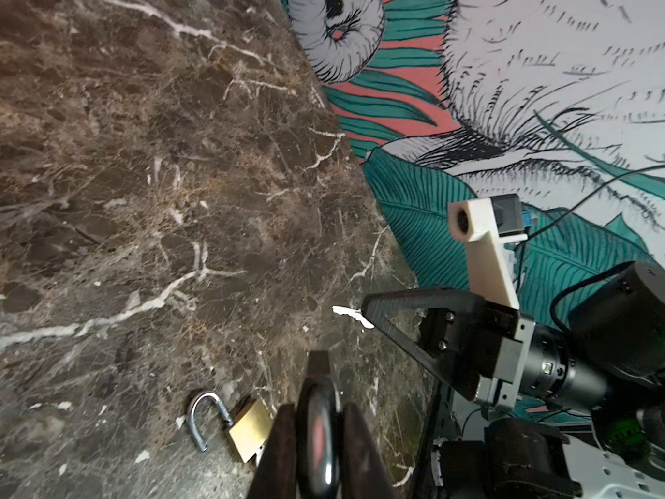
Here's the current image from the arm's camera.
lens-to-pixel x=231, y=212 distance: 316 millimetres
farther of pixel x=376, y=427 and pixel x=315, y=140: pixel x=315, y=140
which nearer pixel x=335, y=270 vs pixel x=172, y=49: pixel x=172, y=49
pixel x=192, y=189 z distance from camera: 287 millimetres
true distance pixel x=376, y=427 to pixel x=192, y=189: 320 millimetres
